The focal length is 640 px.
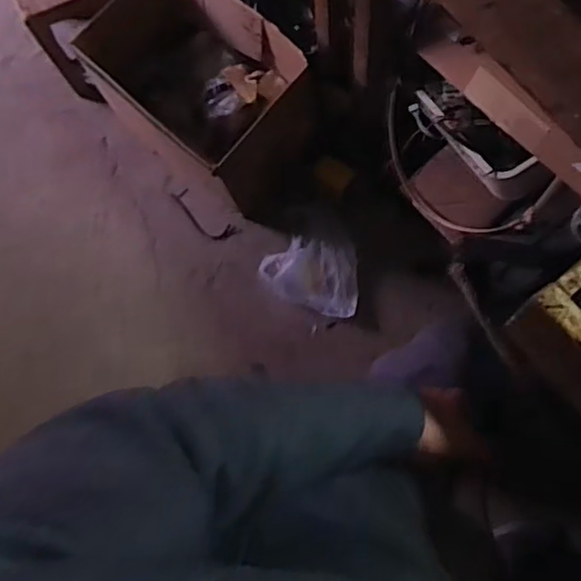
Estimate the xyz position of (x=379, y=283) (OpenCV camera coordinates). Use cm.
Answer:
(17.0, -1.7, 120.3)

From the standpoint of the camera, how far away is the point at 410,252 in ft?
3.951

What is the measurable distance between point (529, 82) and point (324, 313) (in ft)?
2.195

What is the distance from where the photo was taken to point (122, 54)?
1.161m

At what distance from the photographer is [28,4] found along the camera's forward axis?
1.085 m

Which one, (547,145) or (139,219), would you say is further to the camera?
(139,219)

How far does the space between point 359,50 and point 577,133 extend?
0.495 metres

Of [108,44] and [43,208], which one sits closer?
[108,44]

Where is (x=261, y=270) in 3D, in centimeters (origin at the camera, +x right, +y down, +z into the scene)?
(-4.8, -4.1, 117.2)

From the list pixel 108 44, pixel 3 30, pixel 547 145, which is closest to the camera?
pixel 547 145

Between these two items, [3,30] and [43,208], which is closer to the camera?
[43,208]

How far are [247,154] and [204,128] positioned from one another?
0.321 feet

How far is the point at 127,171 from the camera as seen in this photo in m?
1.294

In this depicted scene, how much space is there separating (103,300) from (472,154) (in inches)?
27.71

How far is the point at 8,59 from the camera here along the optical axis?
1.448 m

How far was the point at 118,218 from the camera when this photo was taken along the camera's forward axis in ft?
4.109

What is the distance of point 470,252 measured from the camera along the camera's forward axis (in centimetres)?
97.8

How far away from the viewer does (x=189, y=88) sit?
1.237 metres

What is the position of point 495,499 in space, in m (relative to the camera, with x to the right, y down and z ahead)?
(0.337, 0.335, 1.072)

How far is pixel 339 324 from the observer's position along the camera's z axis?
3.885ft

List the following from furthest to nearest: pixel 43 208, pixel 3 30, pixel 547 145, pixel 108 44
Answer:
pixel 3 30
pixel 43 208
pixel 108 44
pixel 547 145

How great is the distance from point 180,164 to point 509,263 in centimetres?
67.6

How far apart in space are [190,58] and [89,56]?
0.189 meters
